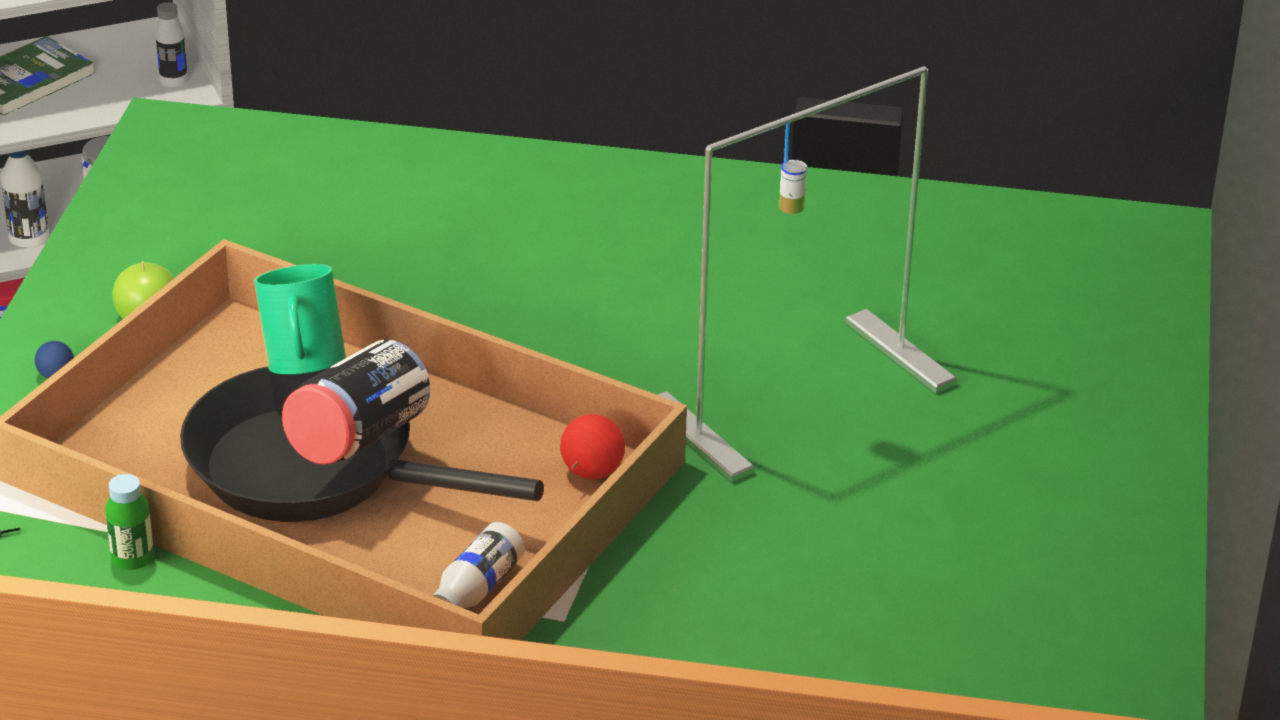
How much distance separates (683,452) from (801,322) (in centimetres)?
29.7

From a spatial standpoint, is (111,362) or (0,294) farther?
(0,294)

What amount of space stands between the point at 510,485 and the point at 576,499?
0.113 m

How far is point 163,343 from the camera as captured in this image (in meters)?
3.203

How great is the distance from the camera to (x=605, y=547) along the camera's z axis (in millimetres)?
2952

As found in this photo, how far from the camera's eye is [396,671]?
2.324 m

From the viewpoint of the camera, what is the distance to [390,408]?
2.952 metres

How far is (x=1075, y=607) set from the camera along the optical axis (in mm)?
2893

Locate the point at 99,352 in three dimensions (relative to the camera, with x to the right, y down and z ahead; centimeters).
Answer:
(-58.0, -0.8, 309.8)

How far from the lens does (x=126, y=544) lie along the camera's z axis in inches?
113.99

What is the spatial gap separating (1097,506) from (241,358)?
95.1cm

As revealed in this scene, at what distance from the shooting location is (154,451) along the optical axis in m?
3.065

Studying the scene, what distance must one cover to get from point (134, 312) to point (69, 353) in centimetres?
8.6

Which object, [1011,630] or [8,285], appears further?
[8,285]

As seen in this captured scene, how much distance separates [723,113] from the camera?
17.052 feet

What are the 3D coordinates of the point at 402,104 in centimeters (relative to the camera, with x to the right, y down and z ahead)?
(-42.8, -46.1, 520.5)

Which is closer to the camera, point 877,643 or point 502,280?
point 877,643
